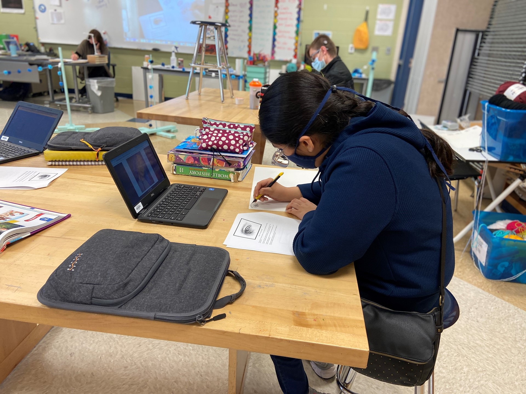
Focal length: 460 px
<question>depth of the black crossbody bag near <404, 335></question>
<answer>Approx. 107.4 centimeters.</answer>
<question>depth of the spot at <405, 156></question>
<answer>Approx. 104.6 centimeters.</answer>
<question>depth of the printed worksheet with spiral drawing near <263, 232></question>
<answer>Approx. 120.7 centimeters.</answer>
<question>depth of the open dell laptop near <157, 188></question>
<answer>Approx. 136.2 centimeters.</answer>
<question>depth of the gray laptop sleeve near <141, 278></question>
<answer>Approx. 93.9 centimeters.</answer>
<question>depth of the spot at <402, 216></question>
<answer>Approx. 103.7 centimeters.</answer>
